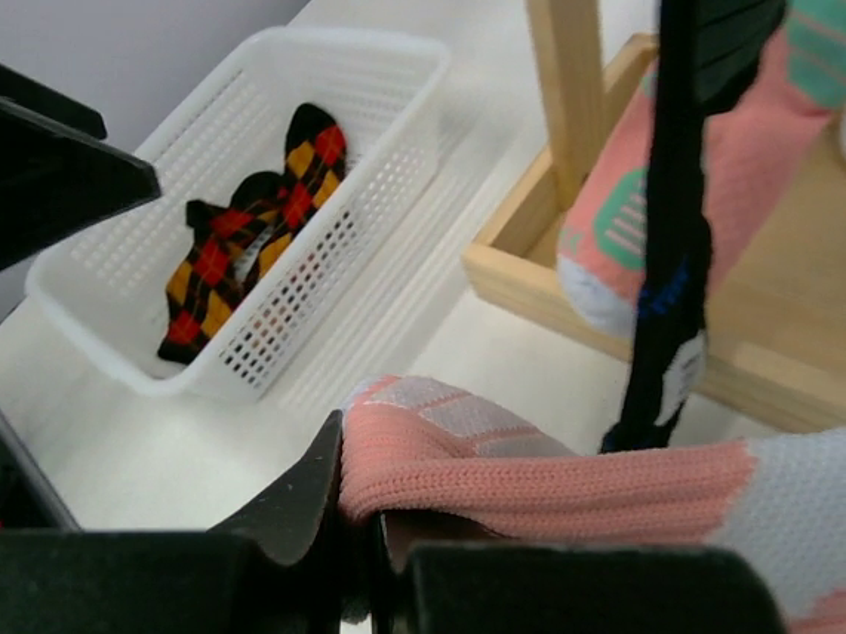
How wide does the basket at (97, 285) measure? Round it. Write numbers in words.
thirty-five centimetres
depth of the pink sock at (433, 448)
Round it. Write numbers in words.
eleven centimetres
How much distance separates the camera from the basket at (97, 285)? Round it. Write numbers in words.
fifty-four centimetres
